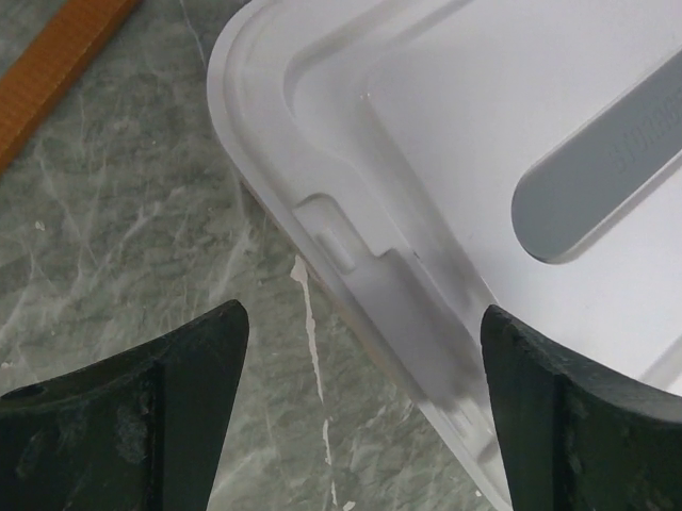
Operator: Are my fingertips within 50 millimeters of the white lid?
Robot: Nope
